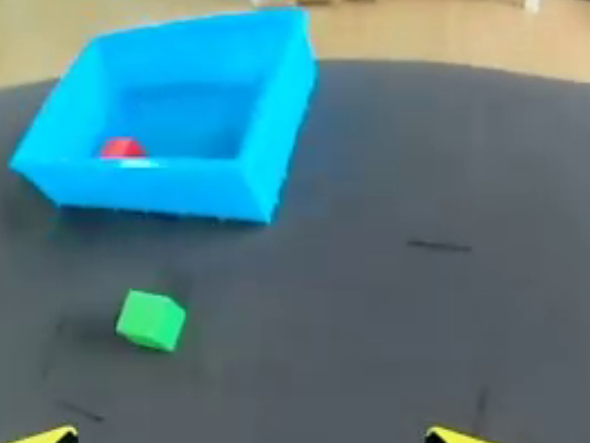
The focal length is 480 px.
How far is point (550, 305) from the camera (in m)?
0.255
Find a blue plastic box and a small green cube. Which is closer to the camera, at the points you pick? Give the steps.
Blue plastic box: pixel (211, 92), depth ≈ 42.2 cm
Small green cube: pixel (150, 321), depth ≈ 29.7 cm
Comparison: 29.7 < 42.2
Closer: small green cube
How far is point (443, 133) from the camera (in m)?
0.333
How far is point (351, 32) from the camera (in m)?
1.495
